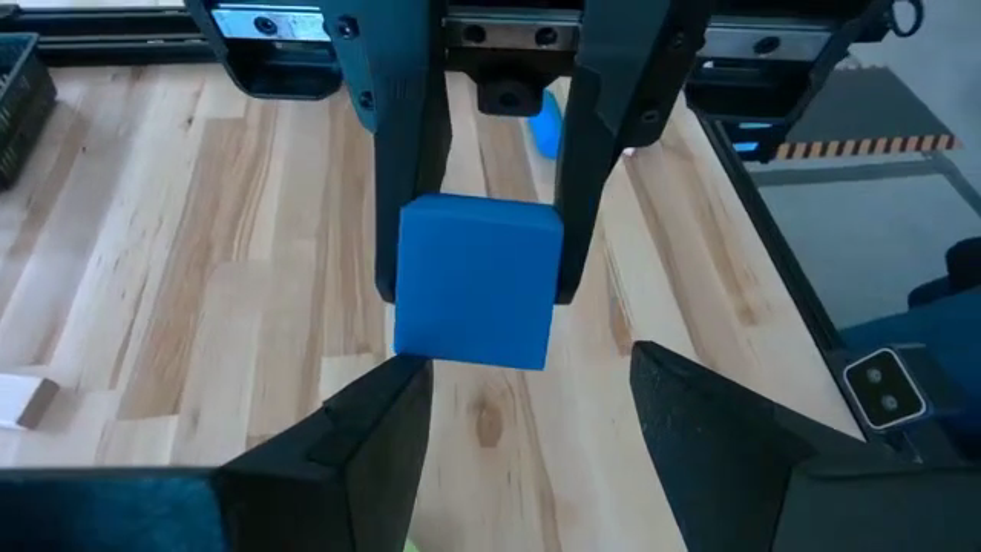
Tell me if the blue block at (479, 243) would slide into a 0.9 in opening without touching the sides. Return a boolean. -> false
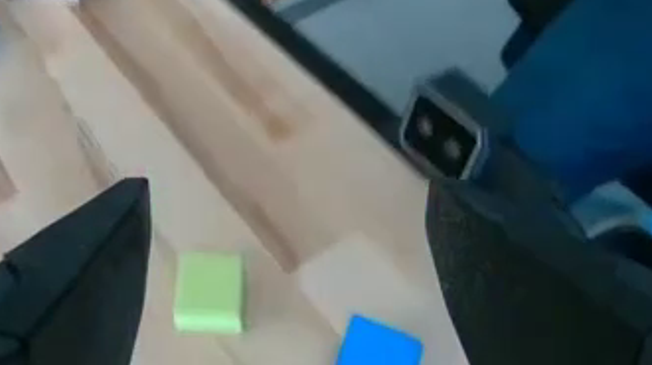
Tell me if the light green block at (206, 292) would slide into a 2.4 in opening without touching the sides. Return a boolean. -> true
